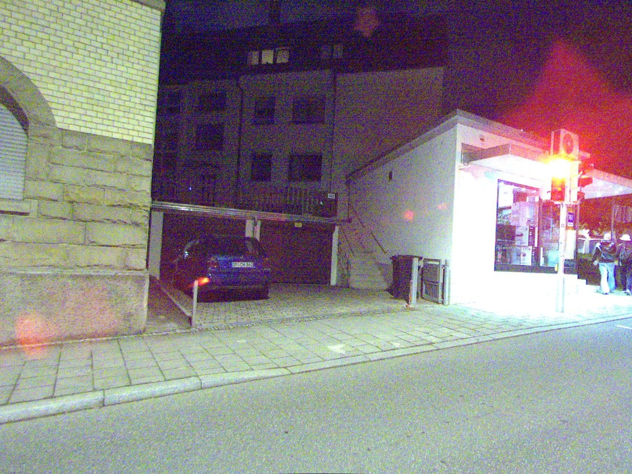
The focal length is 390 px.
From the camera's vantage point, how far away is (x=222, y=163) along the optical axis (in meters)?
19.2

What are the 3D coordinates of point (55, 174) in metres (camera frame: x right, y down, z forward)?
(-3.40, -0.78, 5.15)

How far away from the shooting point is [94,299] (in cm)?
531

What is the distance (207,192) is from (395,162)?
19.6 feet

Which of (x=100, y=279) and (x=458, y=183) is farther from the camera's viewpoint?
(x=458, y=183)

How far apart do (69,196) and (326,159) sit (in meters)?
13.9

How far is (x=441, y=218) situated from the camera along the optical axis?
9.28 meters

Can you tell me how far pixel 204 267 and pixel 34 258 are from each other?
315 centimetres

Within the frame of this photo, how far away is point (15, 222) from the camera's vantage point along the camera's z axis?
4945 mm

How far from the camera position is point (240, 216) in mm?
12805

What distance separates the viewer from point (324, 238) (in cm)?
1375

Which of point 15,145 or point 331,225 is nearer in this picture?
point 15,145

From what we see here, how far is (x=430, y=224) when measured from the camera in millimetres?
9728

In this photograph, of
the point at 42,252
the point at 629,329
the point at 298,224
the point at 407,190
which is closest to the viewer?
the point at 42,252

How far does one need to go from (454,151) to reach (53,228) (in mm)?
7839

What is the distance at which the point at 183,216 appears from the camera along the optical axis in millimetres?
12204

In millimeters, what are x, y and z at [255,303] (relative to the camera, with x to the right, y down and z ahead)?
(-1235, 1314, 7964)

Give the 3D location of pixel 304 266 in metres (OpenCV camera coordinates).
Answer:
(-0.40, 0.98, 13.48)

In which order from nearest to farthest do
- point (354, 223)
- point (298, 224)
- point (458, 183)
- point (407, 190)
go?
point (458, 183) < point (407, 190) < point (298, 224) < point (354, 223)

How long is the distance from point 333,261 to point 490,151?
6.88m

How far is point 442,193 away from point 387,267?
11.8 ft

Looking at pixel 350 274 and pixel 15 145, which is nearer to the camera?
pixel 15 145

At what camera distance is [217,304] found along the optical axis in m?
7.85
